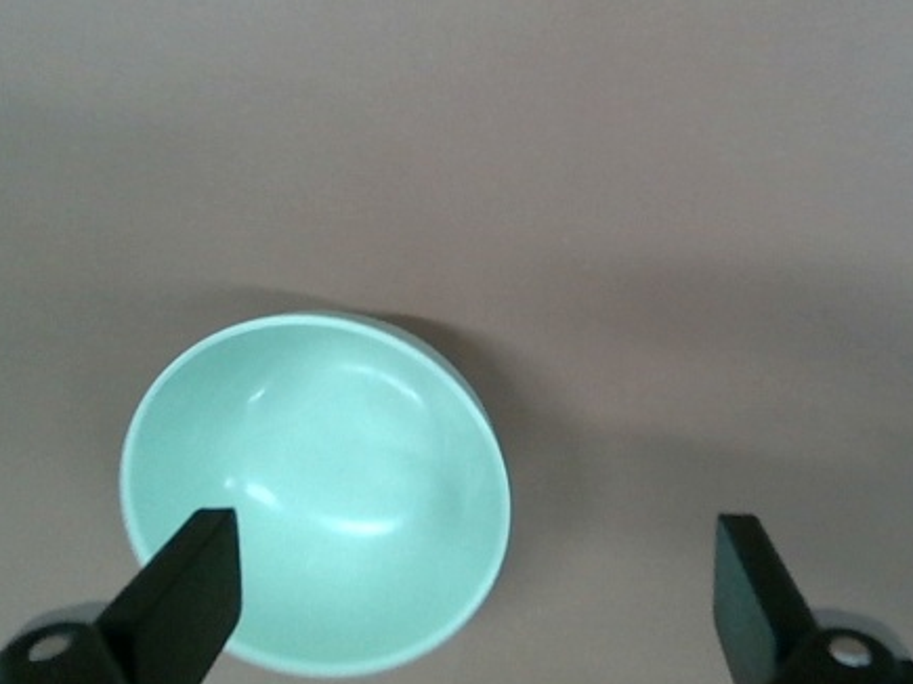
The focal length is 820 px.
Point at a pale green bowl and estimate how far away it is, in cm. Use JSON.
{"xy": [330, 426], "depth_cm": 32.5}
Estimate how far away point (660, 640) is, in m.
0.34
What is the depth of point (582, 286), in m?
0.32
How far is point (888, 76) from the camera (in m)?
0.30
